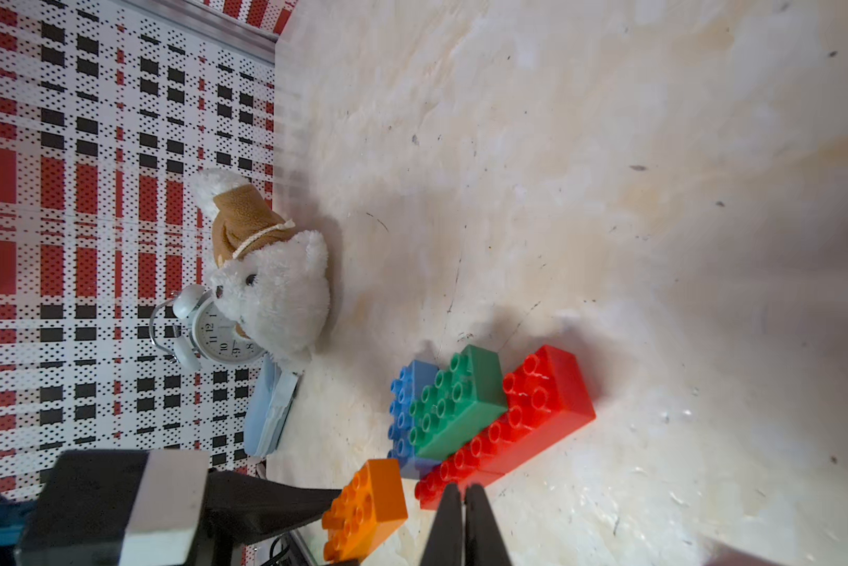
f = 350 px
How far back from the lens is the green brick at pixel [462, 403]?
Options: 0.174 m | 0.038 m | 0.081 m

0.174 m

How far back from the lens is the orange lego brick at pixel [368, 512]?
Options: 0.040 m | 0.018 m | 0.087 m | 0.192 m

0.192 m

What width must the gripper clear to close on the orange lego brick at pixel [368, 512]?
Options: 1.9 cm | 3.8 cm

3.8 cm

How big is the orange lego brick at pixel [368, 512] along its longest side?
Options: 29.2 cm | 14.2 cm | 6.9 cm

6.9 cm

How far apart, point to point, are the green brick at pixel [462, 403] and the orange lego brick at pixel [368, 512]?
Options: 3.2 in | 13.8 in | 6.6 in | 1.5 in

3.2 in

